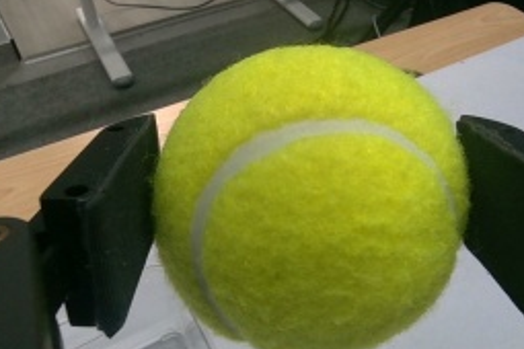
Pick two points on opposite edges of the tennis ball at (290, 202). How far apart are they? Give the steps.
Actual span ≈ 6.7 cm
Opposite edges: (155, 202), (467, 202)
Span in pixels = 467 - 155 = 312 px
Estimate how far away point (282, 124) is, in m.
0.08
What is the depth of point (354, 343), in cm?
8.9
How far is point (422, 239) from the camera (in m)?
0.08
